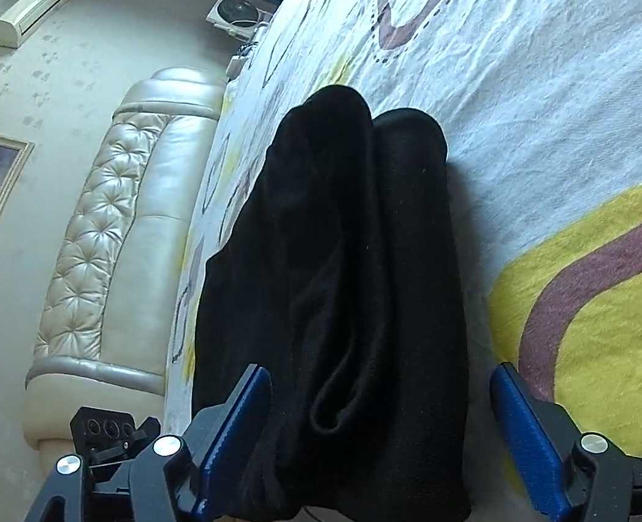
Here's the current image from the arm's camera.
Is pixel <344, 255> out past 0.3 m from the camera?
No
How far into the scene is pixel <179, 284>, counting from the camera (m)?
1.286 m
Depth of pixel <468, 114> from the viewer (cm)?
14.6 cm
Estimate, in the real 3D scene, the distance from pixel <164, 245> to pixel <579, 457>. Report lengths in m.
1.442 m
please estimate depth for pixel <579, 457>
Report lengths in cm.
5.7 cm
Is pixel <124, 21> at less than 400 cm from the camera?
Yes
